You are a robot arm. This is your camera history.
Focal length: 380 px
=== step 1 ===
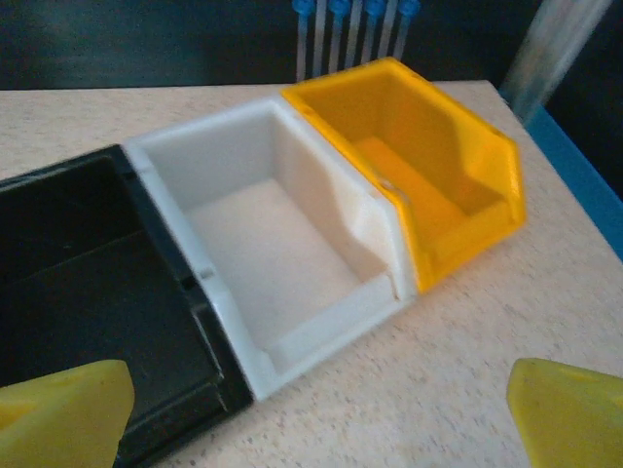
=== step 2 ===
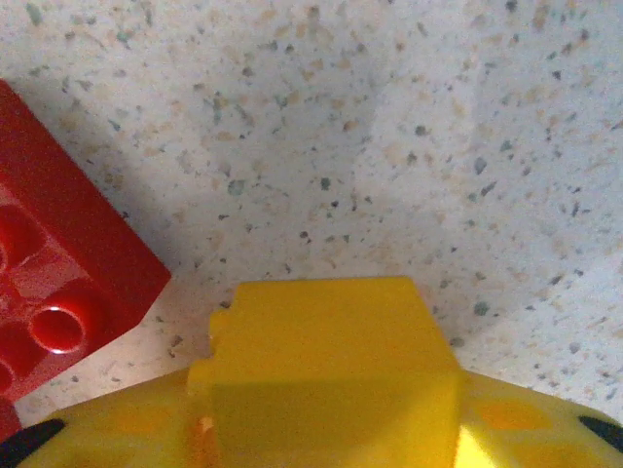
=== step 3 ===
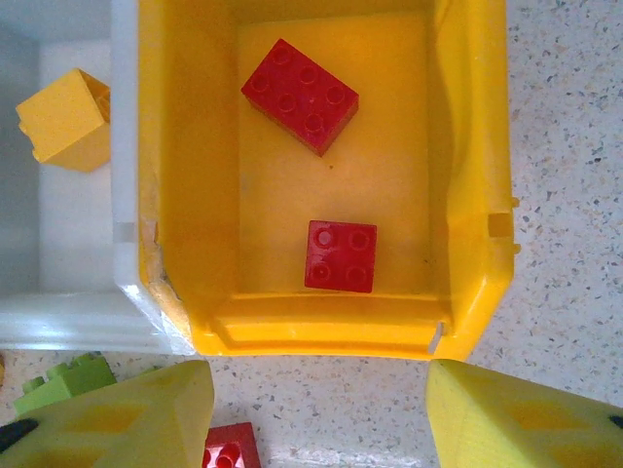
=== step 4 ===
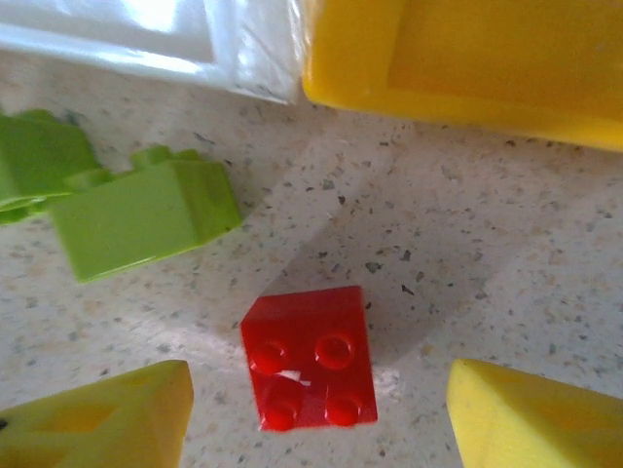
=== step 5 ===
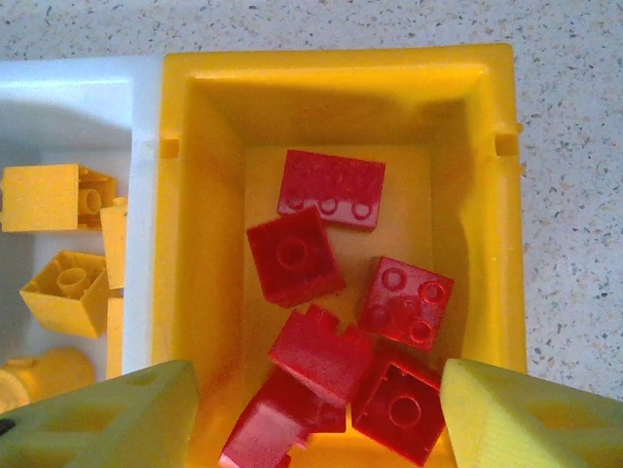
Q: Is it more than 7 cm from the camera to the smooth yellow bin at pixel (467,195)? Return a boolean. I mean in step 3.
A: True
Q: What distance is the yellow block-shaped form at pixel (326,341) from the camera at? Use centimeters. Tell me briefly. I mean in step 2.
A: Maybe 6.7 cm.
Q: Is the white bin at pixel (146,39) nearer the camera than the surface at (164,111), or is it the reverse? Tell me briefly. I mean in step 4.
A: the white bin at pixel (146,39)
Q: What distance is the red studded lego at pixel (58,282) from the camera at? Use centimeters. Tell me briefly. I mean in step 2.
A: About 6.3 cm from the camera.
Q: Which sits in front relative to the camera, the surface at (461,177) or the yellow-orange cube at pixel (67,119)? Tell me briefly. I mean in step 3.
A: The surface at (461,177).
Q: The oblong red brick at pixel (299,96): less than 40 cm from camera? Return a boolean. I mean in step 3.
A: True
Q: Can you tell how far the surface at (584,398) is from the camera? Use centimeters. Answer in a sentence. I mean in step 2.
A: Its depth is about 10.0 cm.
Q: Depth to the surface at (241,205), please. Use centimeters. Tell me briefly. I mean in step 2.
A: Estimated at 7.8 cm.
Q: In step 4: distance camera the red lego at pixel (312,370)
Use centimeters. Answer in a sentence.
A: It's 9.5 cm away.
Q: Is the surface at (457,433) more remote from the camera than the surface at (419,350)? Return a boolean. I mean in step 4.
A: False
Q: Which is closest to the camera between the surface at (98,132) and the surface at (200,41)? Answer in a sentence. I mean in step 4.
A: I'd say the surface at (200,41).
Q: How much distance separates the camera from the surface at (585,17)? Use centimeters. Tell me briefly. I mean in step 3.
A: Depth: 18.4 cm.
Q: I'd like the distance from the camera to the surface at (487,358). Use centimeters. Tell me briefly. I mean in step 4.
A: About 11.1 cm.
